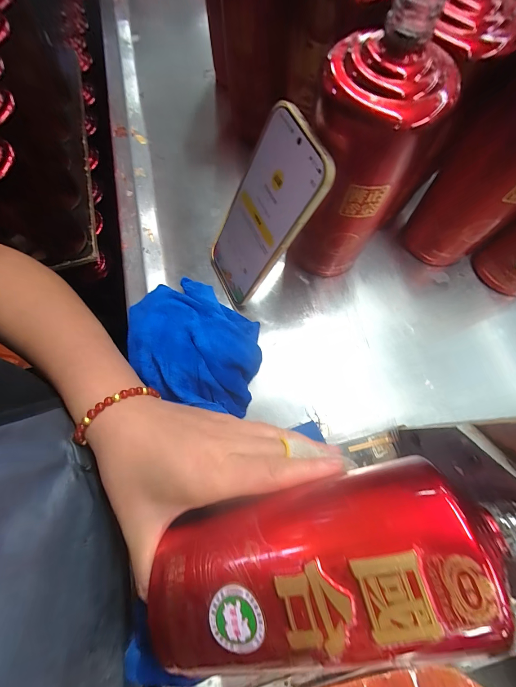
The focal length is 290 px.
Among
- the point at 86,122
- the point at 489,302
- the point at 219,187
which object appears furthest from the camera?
the point at 86,122

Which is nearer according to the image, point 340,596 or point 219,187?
point 340,596

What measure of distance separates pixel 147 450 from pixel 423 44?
276 millimetres

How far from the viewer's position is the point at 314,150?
0.18 metres

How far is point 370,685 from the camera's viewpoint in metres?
0.20

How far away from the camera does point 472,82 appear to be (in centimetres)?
19.5

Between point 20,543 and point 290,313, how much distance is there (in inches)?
10.24

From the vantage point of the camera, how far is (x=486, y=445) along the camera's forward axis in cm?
16.6

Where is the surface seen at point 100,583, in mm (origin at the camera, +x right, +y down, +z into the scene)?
(-101, 155, 184)

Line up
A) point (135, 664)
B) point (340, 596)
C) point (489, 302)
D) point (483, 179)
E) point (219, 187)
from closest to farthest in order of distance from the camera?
point (340, 596) < point (135, 664) < point (483, 179) < point (489, 302) < point (219, 187)

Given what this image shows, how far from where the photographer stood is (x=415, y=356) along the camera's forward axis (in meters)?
0.29

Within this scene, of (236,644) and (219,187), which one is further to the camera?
(219,187)

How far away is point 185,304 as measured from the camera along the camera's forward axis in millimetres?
270

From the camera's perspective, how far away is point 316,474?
17.7 cm

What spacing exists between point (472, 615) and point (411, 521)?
0.04 m

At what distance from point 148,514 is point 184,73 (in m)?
0.64

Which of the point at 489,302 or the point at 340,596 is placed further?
the point at 489,302

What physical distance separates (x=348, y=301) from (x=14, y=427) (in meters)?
0.29

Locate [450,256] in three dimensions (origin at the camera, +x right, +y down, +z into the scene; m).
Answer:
(0.204, -0.092, 0.302)

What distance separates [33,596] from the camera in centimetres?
14.7

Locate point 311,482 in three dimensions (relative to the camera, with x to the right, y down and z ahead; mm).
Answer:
(33, 85, 174)

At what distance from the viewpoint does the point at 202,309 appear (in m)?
0.27

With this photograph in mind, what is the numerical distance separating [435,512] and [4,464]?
0.758 feet
